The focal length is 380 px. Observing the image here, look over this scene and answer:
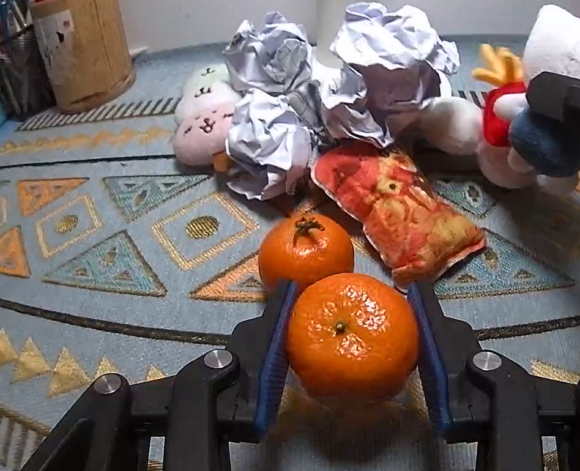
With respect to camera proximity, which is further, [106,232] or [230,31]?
[230,31]

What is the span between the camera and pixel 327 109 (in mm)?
182

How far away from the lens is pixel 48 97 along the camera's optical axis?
1.205 ft

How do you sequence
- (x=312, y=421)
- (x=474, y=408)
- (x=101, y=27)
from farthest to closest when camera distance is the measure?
(x=101, y=27)
(x=312, y=421)
(x=474, y=408)

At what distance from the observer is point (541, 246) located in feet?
0.582

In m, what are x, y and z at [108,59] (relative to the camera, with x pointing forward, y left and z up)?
(0.326, 0.191, 0.170)

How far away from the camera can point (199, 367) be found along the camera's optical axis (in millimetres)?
82

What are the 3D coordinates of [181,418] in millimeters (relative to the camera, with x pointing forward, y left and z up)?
(68, 23, -37)

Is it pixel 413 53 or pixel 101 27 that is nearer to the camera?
pixel 413 53

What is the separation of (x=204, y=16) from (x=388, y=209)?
0.318 m

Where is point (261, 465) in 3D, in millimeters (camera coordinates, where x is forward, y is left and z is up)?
(129, 14, -89)

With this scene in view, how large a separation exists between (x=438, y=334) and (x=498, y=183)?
0.497 feet

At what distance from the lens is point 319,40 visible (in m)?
0.297

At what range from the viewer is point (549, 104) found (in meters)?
0.122

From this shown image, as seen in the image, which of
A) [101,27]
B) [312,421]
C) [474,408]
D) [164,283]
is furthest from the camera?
[101,27]

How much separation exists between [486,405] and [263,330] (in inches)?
2.26

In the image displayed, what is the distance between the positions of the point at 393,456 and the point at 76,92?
0.398m

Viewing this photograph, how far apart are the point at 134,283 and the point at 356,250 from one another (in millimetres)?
121

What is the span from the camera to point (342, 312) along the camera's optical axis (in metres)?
0.099

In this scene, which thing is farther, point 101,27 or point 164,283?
point 101,27

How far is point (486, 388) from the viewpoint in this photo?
0.231ft

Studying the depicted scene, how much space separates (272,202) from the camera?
8.88 inches

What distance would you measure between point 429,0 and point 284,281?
13.42 inches
